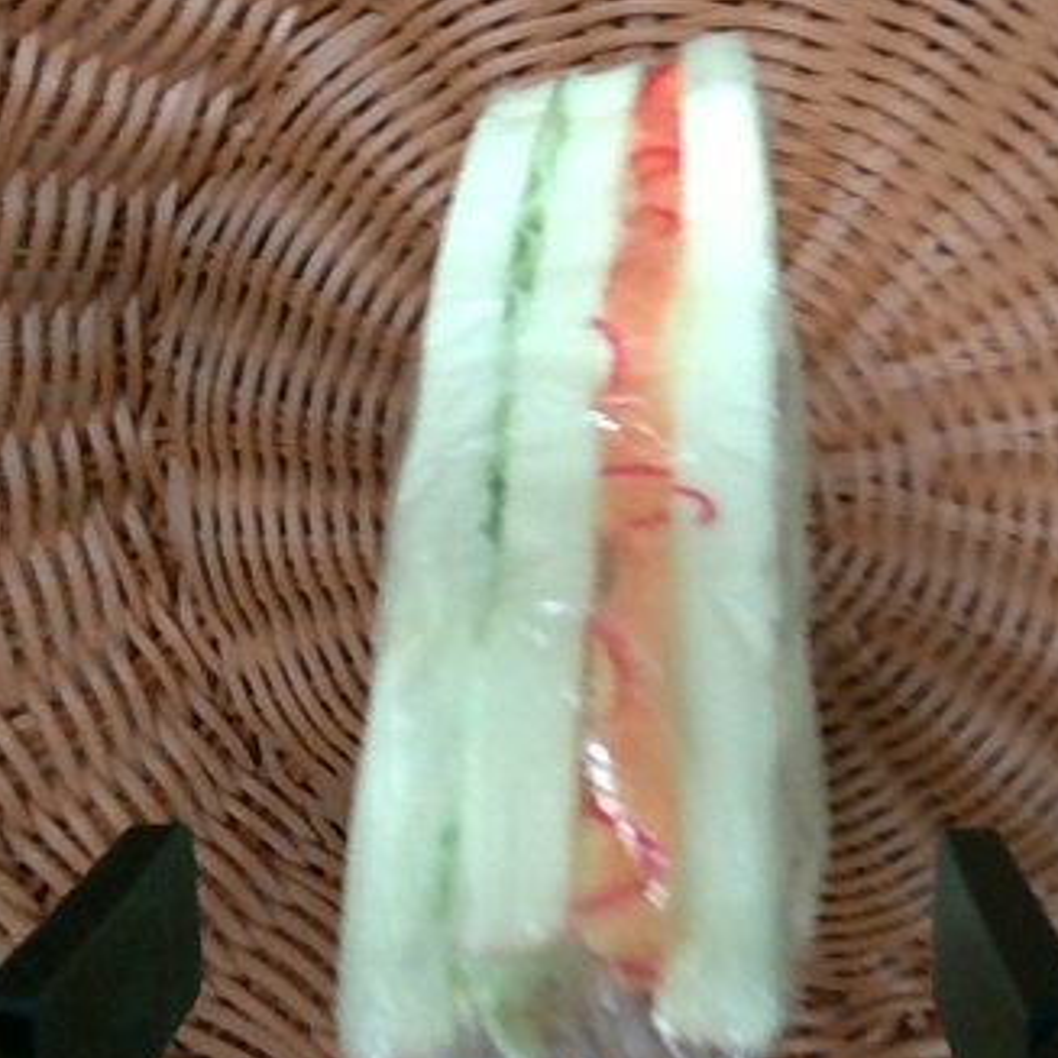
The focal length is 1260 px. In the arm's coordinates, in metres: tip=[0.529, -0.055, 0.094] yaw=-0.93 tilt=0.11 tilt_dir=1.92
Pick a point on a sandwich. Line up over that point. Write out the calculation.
Sandwich: at (587, 622)
Where the gripper would land: (575, 845)
Gap right in the image ≈ 0.004 m
Gap up in the image ≈ 0.034 m
Image right, in the arm's axes = (cos(yaw), sin(yaw)) = (cos(-0.93), sin(-0.93)) = (0.598, -0.802)
Image up, in the arm's axes = (-sin(yaw), cos(yaw)) = (0.802, 0.598)
Move = gap right × image right + gap up × image up = 0.004 × (0.598, -0.802) + 0.034 × (0.802, 0.598) = (0.030, 0.017) m
New position = tip + move = (0.529, -0.055) + (0.030, 0.017) = (0.559, -0.038) m
Distance to move = √(0.030² + 0.017²) = 0.034 m
Lined up before moving (within 0.02 m)? 0.034 ≥ 0.02, so no
